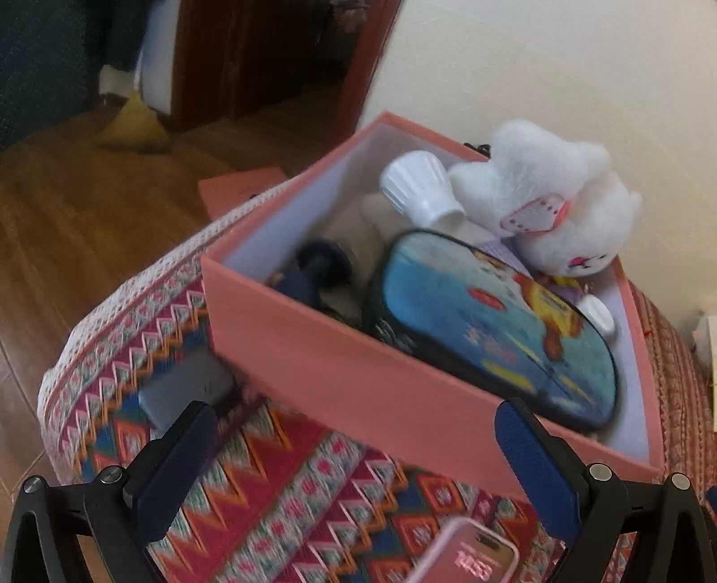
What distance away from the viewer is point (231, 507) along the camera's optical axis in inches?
6.73

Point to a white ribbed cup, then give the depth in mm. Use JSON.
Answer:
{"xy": [416, 184], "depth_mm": 232}

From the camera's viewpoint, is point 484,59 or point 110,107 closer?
point 484,59

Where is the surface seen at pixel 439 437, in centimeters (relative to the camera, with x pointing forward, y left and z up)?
(19.0, -5.1, -8.4)

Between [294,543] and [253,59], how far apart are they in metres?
1.715

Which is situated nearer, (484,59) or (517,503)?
(517,503)

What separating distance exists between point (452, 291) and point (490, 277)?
38mm

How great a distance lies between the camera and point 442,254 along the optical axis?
0.214 meters

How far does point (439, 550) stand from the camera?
0.185 m

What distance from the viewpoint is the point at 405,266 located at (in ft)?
0.660

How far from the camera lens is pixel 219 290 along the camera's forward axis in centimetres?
17.3

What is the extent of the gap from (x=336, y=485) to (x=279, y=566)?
0.230 feet

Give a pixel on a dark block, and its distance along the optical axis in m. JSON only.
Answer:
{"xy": [188, 390], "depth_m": 0.191}

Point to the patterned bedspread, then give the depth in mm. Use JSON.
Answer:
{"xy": [287, 493], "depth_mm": 188}

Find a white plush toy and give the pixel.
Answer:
(555, 211)

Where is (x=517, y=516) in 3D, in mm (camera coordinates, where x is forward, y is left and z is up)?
(212, -134, -179)

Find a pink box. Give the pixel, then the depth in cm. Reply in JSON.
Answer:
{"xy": [340, 359], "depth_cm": 17.2}

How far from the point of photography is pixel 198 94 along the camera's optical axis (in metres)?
1.118

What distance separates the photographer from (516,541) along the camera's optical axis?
0.648 ft

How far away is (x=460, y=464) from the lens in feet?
0.670

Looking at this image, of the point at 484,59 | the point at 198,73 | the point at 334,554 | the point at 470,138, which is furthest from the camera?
the point at 198,73

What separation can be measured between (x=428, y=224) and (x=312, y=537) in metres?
0.228

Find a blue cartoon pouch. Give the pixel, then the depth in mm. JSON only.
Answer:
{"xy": [488, 323], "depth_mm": 194}
